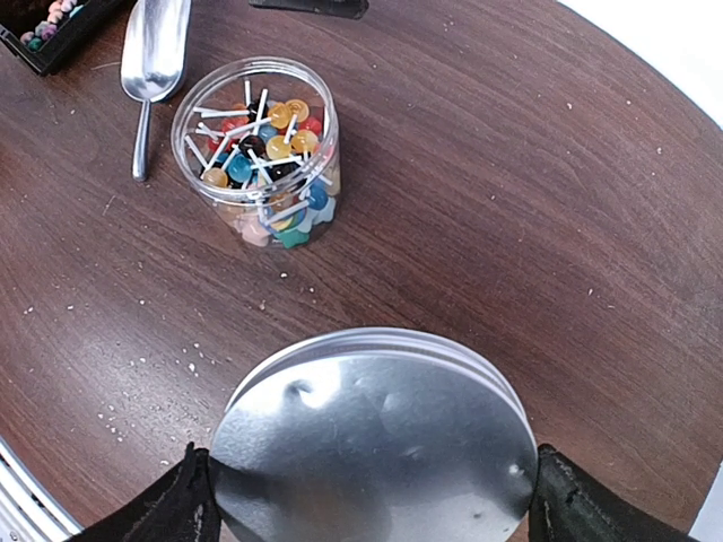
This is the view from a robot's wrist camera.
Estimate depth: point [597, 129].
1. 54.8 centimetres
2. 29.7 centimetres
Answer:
2
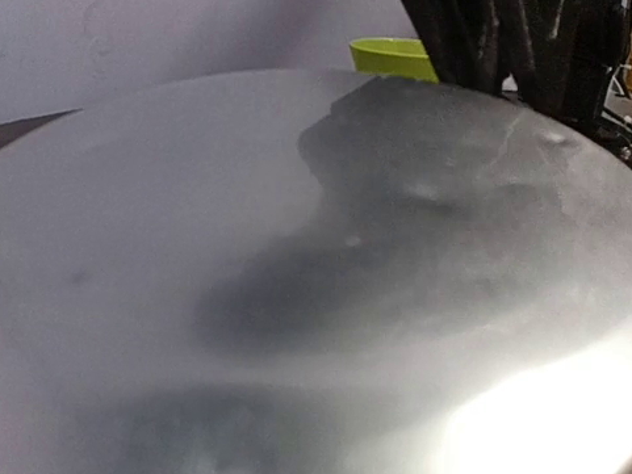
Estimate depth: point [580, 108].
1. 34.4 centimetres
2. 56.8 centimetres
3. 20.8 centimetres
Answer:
1
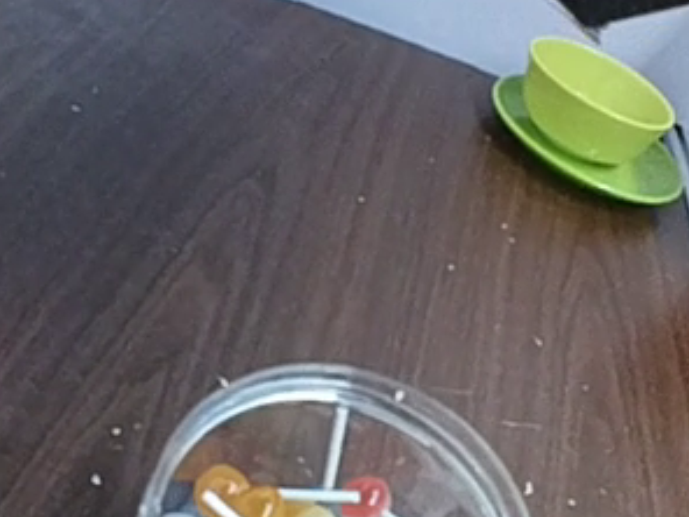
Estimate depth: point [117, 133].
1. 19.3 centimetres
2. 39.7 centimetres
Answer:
2
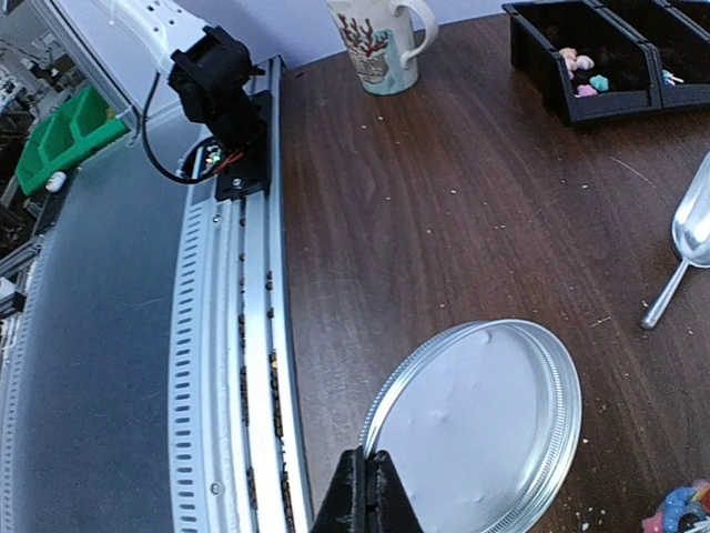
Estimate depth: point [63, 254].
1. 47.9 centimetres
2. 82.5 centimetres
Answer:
1
